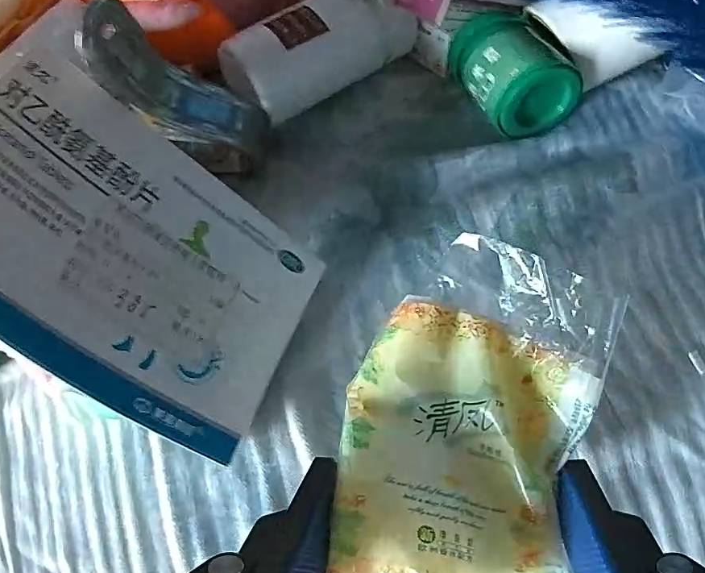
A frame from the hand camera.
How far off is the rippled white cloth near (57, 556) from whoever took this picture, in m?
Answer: 0.193 metres
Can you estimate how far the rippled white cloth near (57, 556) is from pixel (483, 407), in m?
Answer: 0.233 metres
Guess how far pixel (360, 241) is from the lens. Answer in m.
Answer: 0.243 metres
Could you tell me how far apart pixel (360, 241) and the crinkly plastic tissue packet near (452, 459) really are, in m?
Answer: 0.163 metres
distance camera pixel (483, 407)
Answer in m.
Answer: 0.095 metres
